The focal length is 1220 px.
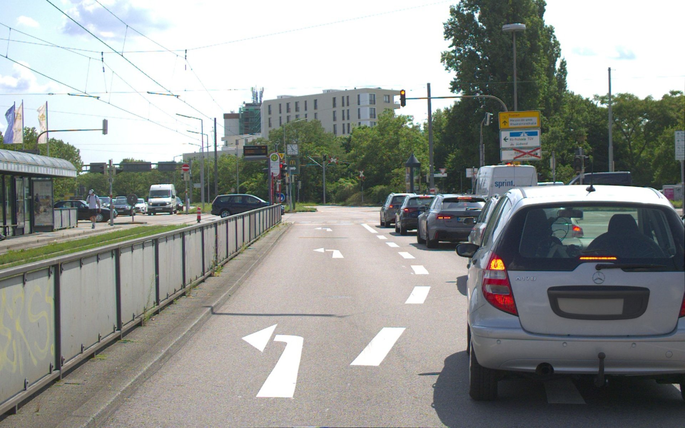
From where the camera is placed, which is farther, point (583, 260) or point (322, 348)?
point (322, 348)

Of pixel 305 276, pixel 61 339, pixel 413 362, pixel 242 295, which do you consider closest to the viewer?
pixel 61 339

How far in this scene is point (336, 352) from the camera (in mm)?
11730

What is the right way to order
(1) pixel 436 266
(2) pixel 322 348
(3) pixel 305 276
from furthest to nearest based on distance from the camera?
(1) pixel 436 266
(3) pixel 305 276
(2) pixel 322 348

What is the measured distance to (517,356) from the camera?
26.7ft

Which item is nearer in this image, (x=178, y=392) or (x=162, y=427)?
(x=162, y=427)

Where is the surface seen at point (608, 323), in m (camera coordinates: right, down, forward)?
(1.77, 0.75, 8.08)

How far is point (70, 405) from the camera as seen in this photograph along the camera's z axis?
27.1 feet

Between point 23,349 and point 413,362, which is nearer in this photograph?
point 23,349

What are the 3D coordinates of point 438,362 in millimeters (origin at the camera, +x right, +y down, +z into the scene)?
(899, 1396, 11202)

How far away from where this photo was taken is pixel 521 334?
8.13m

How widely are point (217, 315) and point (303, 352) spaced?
301 centimetres

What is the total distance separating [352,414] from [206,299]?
26.6ft

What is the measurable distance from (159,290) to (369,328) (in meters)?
2.41

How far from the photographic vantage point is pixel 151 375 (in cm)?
965

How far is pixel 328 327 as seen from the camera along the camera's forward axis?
13.8 m

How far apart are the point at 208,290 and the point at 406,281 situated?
468 centimetres

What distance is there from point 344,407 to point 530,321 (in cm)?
154

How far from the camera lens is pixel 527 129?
62951 mm

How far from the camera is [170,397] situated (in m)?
9.06

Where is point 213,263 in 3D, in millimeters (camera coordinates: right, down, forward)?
(-2000, 842, 19238)

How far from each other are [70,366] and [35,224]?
38705 mm

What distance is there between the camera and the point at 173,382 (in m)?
9.80
